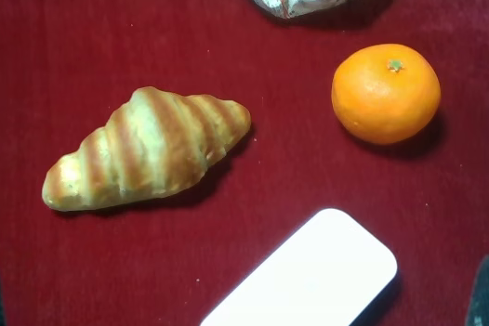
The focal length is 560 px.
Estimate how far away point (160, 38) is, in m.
0.481
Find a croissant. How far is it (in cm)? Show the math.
Pixel: (157, 144)
Opposite edges: (85, 209), (211, 96)
Span in the image = √((211 - 85)² + (209 - 96)²) = 169 px
True span ≈ 11.9 cm
Distance = focal length × true span / span in the image = 560 × 11.9 / 169 = 39.4 cm
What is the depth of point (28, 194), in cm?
40.2
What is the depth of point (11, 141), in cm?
42.5
